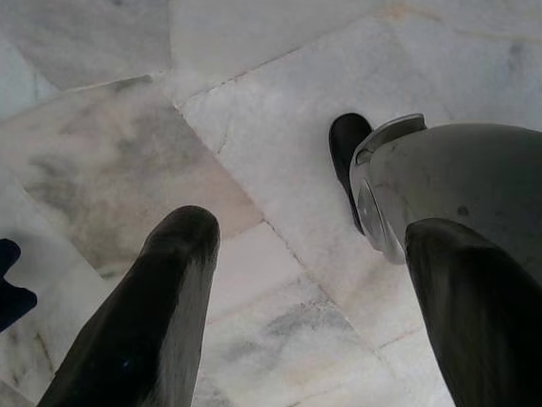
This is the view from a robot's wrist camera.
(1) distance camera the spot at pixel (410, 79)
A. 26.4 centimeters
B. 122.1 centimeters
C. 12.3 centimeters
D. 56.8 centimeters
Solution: D.
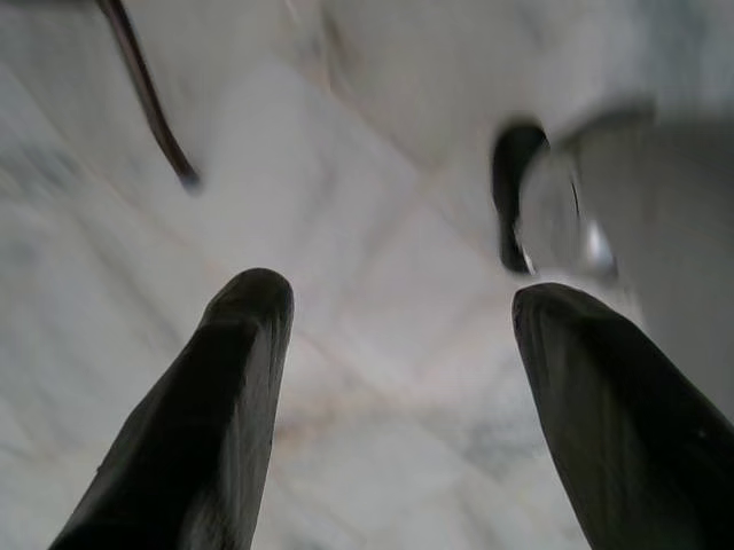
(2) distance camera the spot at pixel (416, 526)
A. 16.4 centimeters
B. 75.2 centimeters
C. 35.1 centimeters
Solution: B.
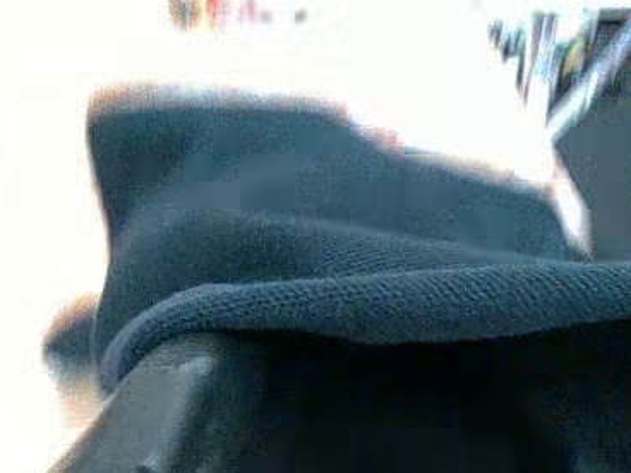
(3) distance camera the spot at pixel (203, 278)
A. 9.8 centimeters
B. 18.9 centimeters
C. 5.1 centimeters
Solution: A.
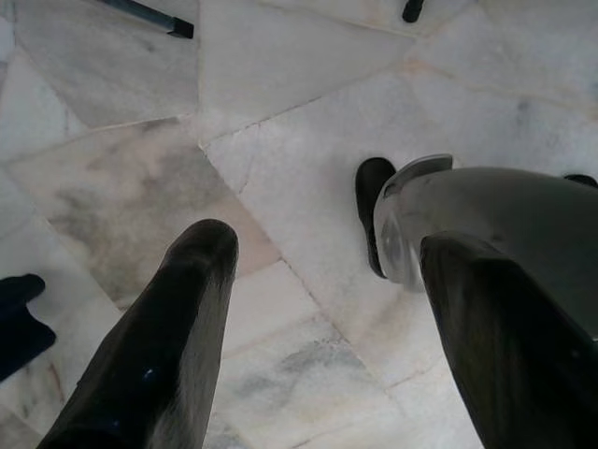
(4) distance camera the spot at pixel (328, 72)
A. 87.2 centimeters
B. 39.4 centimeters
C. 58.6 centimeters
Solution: C.
